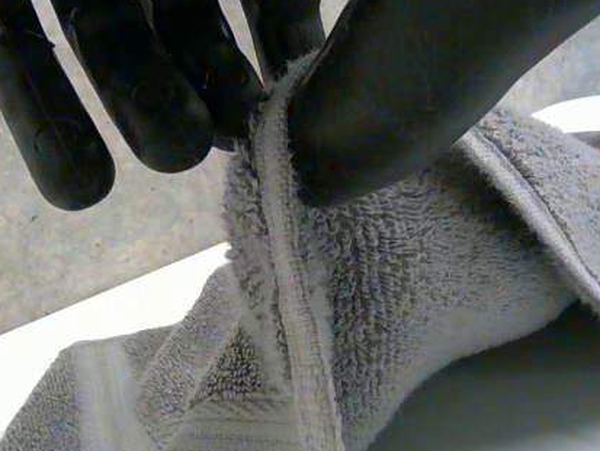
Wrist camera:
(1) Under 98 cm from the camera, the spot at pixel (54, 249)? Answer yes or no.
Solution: yes
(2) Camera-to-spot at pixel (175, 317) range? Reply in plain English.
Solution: The image puts the spot at pixel (175, 317) at a depth of 48.7 cm.
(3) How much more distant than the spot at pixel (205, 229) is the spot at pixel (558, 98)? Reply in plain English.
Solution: With the spot at pixel (205, 229) set to zero depth, the spot at pixel (558, 98) sits at 32.9 cm.
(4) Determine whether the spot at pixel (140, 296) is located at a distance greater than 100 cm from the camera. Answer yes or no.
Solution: no
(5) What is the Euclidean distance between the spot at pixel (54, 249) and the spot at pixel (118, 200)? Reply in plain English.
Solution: A string stretched from the spot at pixel (54, 249) to the spot at pixel (118, 200) would measure 8.5 cm.
